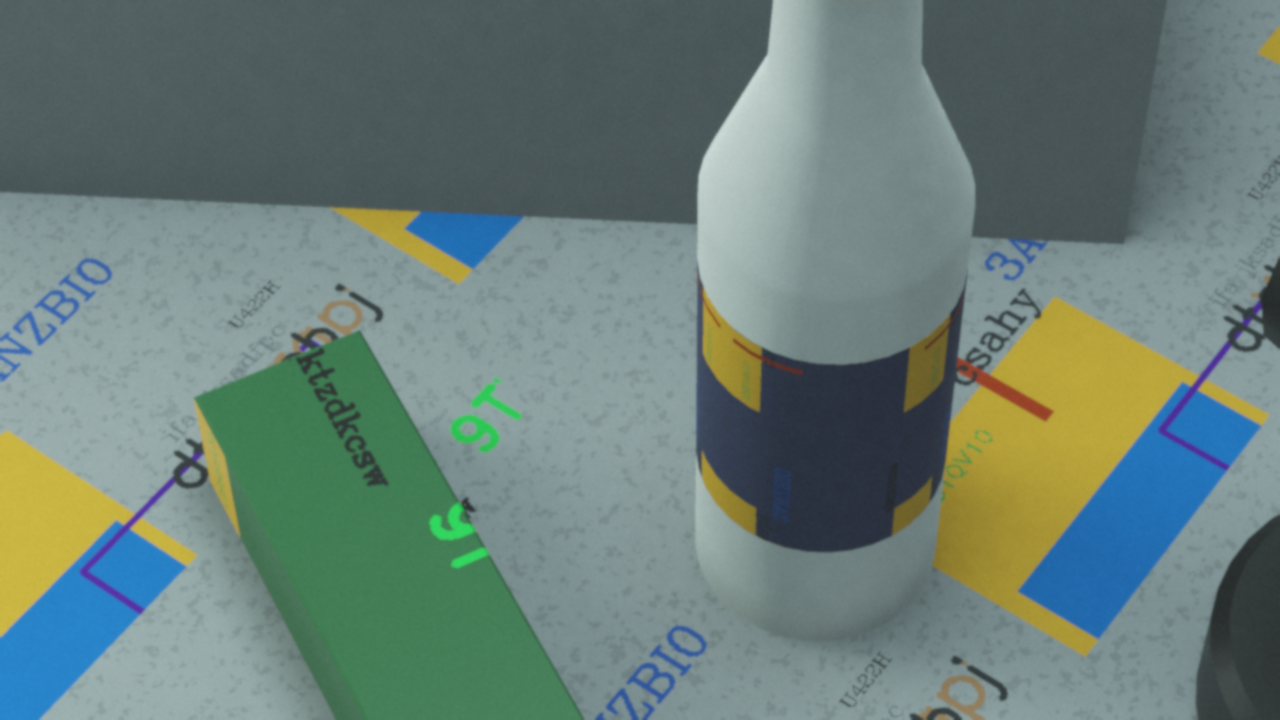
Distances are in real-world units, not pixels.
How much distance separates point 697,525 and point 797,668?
43 millimetres

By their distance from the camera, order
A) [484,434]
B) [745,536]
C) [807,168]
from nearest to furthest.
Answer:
[807,168] → [745,536] → [484,434]

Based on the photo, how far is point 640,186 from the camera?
2.868ft

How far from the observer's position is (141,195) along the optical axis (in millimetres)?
892

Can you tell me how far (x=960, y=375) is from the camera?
2.807 ft

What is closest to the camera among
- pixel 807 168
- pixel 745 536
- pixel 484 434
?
pixel 807 168

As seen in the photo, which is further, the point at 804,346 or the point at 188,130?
the point at 188,130

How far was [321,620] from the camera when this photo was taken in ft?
2.522

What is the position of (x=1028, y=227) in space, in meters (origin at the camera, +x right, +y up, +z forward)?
(0.103, 0.035, 0.877)

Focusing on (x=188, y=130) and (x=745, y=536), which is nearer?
(x=745, y=536)

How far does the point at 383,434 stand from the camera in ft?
2.624

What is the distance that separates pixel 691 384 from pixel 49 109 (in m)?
0.183

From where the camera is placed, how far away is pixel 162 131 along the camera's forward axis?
2.851 feet

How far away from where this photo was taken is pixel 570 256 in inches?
34.64

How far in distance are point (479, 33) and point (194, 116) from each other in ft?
0.280

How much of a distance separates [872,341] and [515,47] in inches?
6.49

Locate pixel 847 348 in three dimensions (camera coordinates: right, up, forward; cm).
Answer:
(4.5, 0.2, 71.1)

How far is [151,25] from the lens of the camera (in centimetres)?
83.5

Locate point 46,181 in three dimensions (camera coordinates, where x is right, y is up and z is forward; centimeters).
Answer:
(-16.0, 4.8, 88.9)

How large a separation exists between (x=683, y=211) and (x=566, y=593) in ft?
0.395

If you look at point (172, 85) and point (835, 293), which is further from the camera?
point (172, 85)

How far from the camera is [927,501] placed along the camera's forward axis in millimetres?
782
